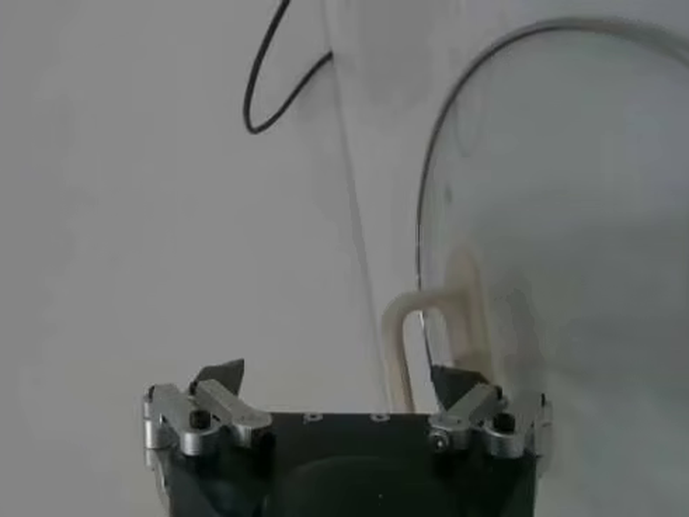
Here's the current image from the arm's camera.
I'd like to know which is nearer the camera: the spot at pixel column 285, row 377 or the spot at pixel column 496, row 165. the spot at pixel column 496, row 165
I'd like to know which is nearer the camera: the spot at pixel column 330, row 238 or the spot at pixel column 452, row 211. the spot at pixel column 452, row 211
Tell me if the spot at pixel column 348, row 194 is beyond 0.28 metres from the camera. yep
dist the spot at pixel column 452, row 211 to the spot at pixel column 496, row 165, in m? ~0.056 metres
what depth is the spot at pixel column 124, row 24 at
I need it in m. ~0.515 metres
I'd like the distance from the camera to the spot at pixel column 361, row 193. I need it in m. ~0.515 metres
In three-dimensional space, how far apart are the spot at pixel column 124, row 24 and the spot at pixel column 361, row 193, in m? ~0.337 metres
